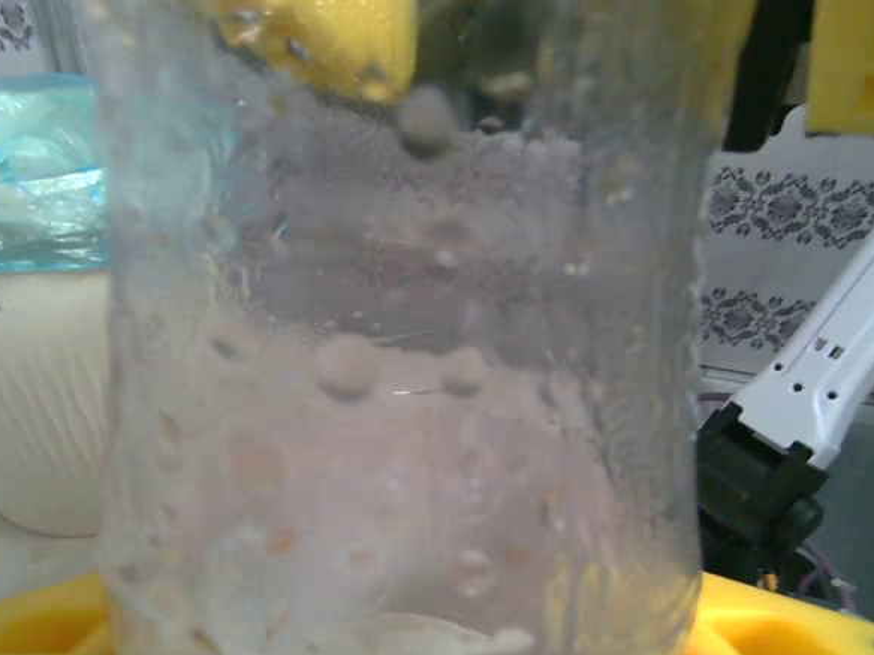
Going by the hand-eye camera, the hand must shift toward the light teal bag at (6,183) up.
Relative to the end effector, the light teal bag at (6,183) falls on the left.
